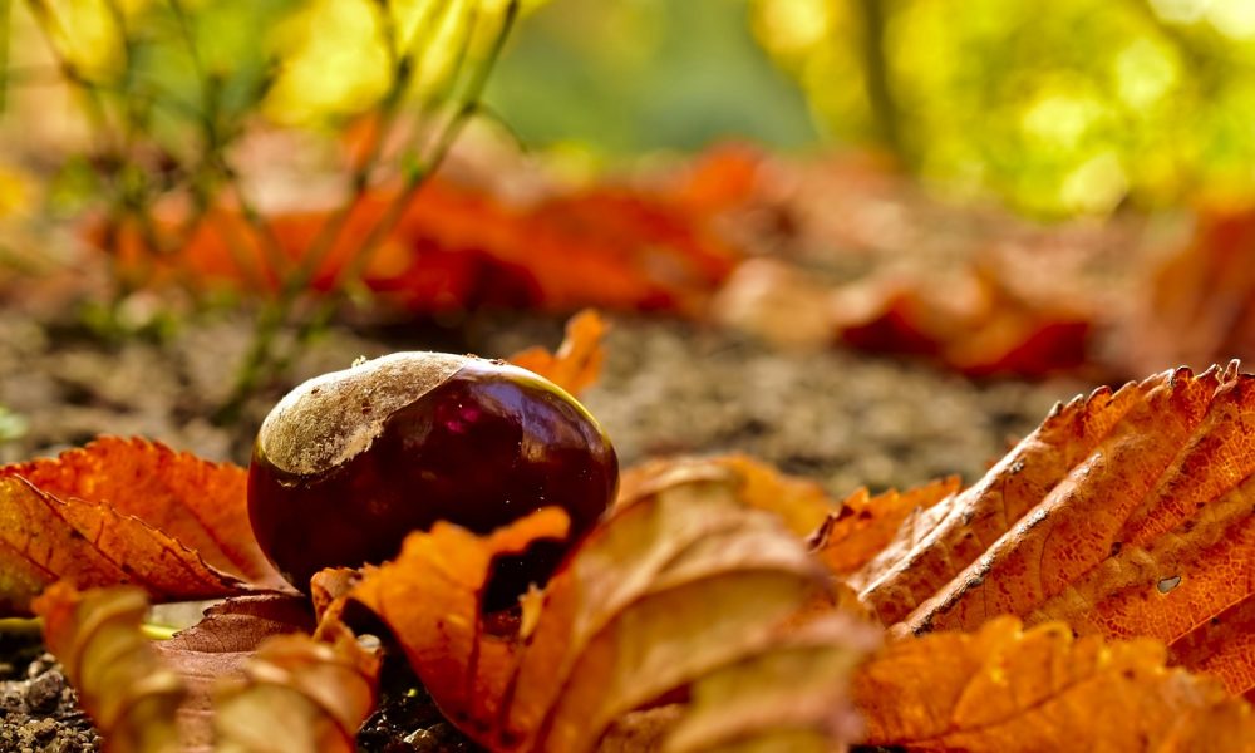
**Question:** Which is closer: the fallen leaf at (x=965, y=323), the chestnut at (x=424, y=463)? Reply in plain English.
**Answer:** Looking at the fallen leaf at (x=965, y=323) and the chestnut at (x=424, y=463), the camera sits closer to the chestnut.

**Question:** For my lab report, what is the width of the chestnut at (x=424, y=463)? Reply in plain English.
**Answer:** The chestnut at (x=424, y=463) is roughly 3.0 cm across.

